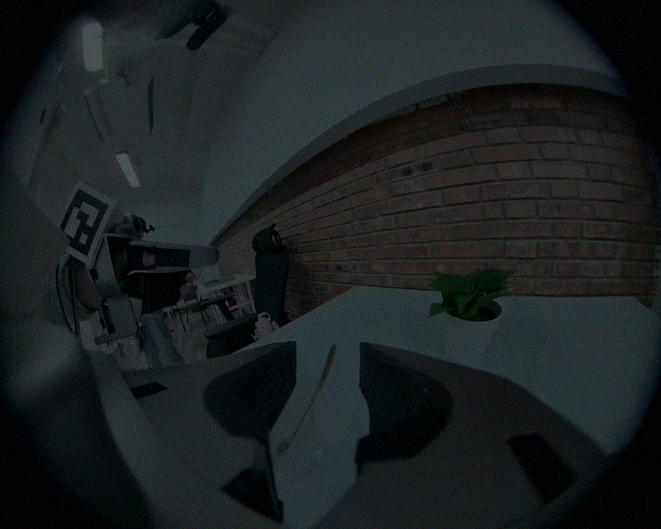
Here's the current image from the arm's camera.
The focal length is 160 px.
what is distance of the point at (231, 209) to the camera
about 1356 millimeters

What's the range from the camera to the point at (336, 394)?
about 211 millimeters

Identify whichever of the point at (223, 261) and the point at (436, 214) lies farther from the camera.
the point at (223, 261)

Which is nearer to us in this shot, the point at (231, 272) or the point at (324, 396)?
the point at (324, 396)

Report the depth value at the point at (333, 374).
about 254 millimeters

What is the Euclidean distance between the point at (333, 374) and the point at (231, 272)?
about 2674 millimeters

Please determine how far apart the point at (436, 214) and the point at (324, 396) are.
about 582 millimeters

